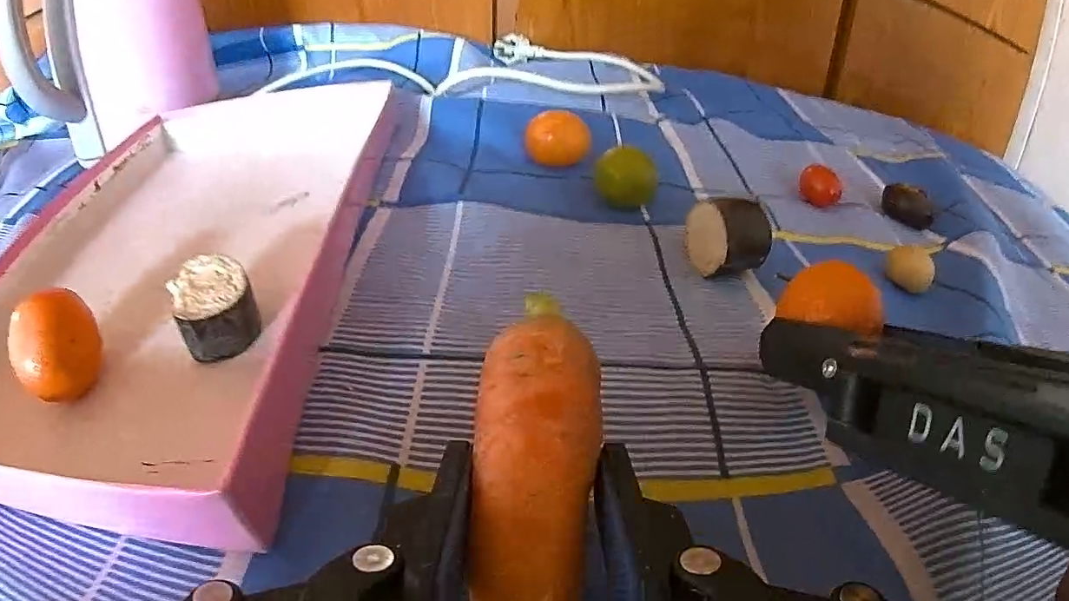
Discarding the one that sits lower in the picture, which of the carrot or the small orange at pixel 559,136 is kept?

the small orange

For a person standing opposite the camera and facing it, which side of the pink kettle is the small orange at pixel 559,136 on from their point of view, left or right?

left

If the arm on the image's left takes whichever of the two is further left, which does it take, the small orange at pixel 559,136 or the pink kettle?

the pink kettle

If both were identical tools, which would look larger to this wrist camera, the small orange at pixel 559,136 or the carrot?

the carrot

